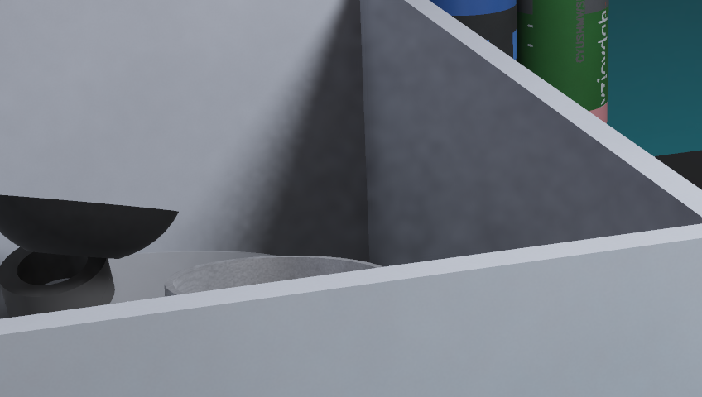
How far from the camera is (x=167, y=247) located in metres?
0.843

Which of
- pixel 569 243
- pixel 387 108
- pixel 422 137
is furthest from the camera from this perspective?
pixel 387 108

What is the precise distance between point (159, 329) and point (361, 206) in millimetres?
436

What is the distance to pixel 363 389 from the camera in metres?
0.452

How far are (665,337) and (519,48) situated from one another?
0.565 meters

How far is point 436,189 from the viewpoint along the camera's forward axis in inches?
29.06

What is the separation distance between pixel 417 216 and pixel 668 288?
31.2 centimetres

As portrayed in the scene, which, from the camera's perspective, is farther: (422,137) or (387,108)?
(387,108)

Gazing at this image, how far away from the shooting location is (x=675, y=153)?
106.8cm

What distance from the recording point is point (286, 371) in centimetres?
44.5

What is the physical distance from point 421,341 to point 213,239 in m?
0.406

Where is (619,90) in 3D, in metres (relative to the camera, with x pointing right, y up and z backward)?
(0.192, 0.077, -1.206)

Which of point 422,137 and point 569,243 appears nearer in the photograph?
point 569,243

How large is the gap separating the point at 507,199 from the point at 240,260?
0.344 feet

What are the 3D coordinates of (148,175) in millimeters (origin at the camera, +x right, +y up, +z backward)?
(-100, 11, -829)

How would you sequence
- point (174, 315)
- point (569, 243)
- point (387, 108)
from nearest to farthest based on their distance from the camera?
point (174, 315) < point (569, 243) < point (387, 108)

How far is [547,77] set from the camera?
1015mm

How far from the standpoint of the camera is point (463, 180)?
697mm

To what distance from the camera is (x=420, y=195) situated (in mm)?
765

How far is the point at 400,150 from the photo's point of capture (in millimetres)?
789

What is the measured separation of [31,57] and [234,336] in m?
0.391

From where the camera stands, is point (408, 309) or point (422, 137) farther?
point (422, 137)

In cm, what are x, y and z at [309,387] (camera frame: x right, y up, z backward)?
(-1.1, -5.0, -44.8)
